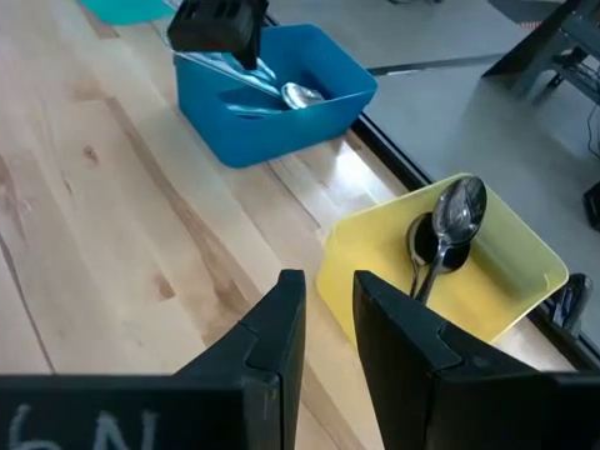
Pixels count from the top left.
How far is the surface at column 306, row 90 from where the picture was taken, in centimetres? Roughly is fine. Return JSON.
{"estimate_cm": 47}
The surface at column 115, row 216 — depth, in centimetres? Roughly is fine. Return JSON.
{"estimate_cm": 32}
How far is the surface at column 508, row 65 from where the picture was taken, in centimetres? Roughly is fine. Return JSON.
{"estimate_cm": 272}
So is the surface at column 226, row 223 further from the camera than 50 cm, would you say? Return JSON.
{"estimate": false}
